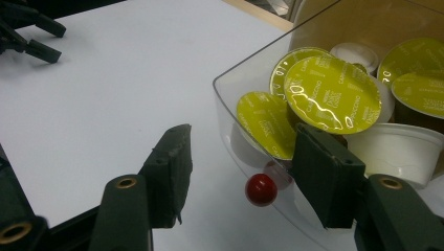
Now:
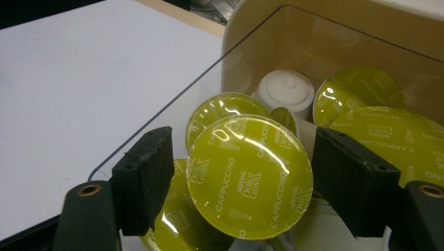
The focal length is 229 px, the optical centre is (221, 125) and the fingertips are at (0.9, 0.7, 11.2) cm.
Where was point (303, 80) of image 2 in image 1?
[369, 50]
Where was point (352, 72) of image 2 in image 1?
[419, 43]
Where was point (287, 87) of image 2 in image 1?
[356, 53]
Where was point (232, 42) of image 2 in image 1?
[306, 17]
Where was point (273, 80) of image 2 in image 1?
[343, 48]
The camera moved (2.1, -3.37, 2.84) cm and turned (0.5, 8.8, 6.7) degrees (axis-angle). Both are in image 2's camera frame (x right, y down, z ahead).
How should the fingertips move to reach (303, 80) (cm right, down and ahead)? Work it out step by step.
In image 1: (369, 50)
Lens distortion: small
Without the rotation = (369, 50) rotated by (-0.5, -8.8, -6.7) degrees = (315, 44)
Shift in y = 44 - 80 = -36 px
Pixels from centre = 44 - 125 = -81 px
Depth = (focal length * move down - pixels from centre * move ahead) / shift = (229 * (-3.37) - (-81) * 2.84) / (-36) = (-771.73 - (-230.04)) / (-36) = -541.69 / (-36) = 15.0 cm
Right of the camera = (x - centre x) * depth / focal length = (303 - 221) * 15.0 / 229 = 5.4 cm
Down from the camera = (y - centre y) * depth / focal length = (80 - 125) * 15.0 / 229 = -2.9 cm
Offset = (right, down, depth) - fingertips = (5.4, -2.9, 15.0) - (0.9, 0.7, 11.2) = (4.5, -3.6, 3.8) cm
Would closing now pinch that exact spot? no
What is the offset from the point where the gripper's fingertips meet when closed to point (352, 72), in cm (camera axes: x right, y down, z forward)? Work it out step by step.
In image 1: (419, 43)
Lens distortion: small
Without the rotation = (419, 43) rotated by (-0.5, -8.8, -6.7) degrees = (355, 36)
Shift in y = 36 - 72 = -36 px
Pixels from centre = 36 - 125 = -89 px
Depth = (focal length * move down - pixels from centre * move ahead) / shift = (229 * (-3.37) - (-89) * 2.84) / (-36) = (-771.73 - (-252.76)) / (-36) = -518.97 / (-36) = 14.4 cm
Right of the camera = (x - centre x) * depth / focal length = (352 - 221) * 14.4 / 229 = 8.2 cm
Down from the camera = (y - centre y) * depth / focal length = (72 - 125) * 14.4 / 229 = -3.3 cm
Offset = (right, down, depth) - fingertips = (8.2, -3.3, 14.4) - (0.9, 0.7, 11.2) = (7.3, -4.0, 3.2) cm
Would closing now pinch that exact spot? no
